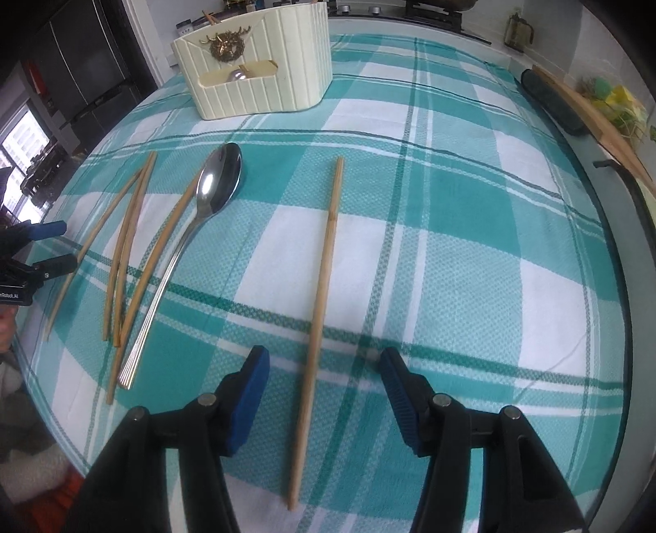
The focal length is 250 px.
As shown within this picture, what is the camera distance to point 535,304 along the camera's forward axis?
126 millimetres

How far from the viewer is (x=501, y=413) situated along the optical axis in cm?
6.3

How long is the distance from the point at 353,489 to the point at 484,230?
18.4 centimetres

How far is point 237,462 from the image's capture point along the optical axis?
4.22 inches

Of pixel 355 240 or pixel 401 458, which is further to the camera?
pixel 355 240

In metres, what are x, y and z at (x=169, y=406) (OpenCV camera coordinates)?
(-0.095, 0.076, 0.120)

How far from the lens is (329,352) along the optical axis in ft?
0.426

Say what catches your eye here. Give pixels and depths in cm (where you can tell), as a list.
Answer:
- dark board [549, 103]
- lone chopstick [322, 287]: 14.4 cm
- spoon [205, 217]: 17.4 cm

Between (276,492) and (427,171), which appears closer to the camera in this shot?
(276,492)

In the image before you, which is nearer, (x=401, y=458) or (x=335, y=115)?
(x=401, y=458)

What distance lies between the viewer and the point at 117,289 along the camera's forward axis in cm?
14.9

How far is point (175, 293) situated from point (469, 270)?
0.195 meters

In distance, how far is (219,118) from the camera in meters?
0.242

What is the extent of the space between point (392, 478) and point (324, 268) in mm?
126

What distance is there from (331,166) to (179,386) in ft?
0.627

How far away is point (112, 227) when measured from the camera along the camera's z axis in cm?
18.9

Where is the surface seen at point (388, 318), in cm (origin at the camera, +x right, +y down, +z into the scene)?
(3.5, 1.9, 13.4)

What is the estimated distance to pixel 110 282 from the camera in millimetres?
156
